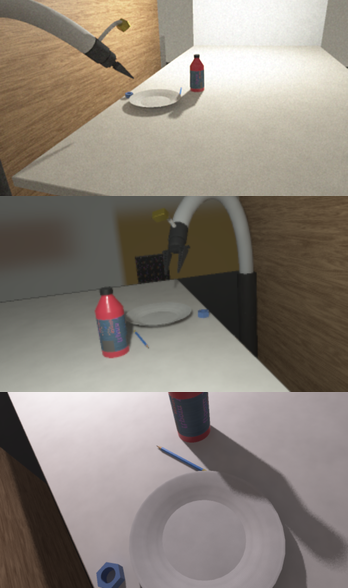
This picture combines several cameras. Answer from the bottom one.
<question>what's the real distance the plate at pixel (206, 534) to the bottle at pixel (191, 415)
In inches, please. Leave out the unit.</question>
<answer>7.8</answer>
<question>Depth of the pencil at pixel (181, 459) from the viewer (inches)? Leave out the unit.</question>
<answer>15.1</answer>
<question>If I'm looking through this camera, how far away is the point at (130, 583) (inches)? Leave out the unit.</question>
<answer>11.5</answer>
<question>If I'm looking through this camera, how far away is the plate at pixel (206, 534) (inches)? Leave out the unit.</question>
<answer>11.9</answer>
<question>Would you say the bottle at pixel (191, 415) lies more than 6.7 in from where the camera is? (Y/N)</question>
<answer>Y</answer>
